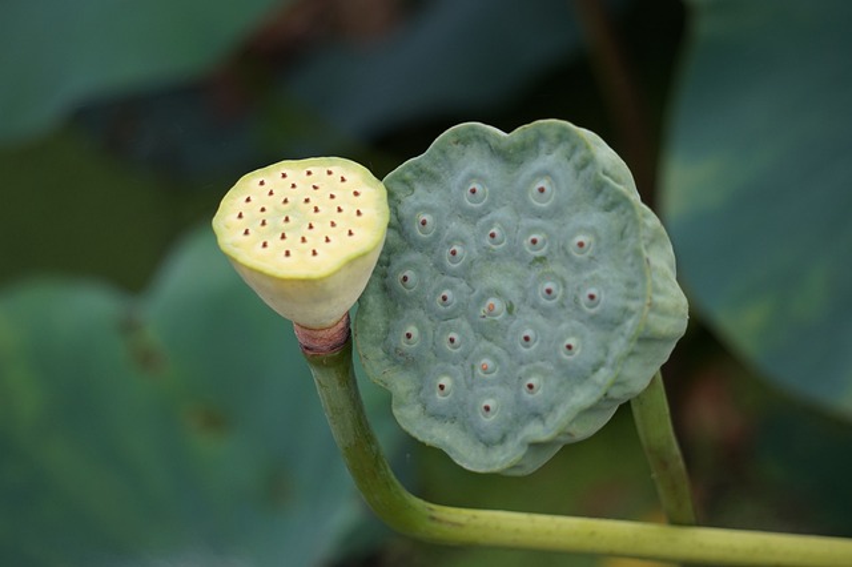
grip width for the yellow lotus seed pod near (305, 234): 4.9 cm
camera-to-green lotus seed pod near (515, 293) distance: 54.2 cm
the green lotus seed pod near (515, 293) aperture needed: 10.5 cm
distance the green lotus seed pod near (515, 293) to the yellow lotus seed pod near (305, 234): 6.5 cm
